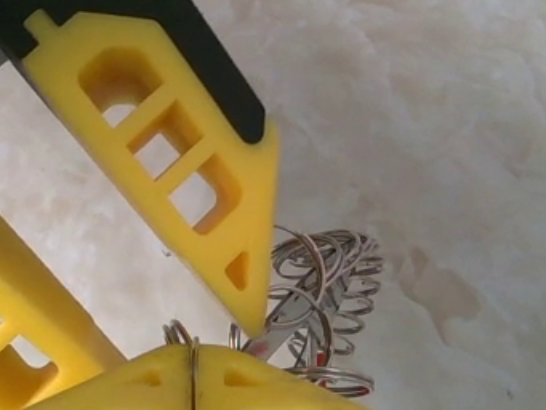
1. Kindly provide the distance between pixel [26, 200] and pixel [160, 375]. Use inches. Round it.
11 in
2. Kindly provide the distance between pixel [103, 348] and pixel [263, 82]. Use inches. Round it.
11 in
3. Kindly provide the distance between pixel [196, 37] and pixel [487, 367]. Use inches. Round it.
9 in
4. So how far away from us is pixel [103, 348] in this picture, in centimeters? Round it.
11 cm
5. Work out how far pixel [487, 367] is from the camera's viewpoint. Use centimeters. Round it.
29 cm
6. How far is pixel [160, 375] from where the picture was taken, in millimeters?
83 mm
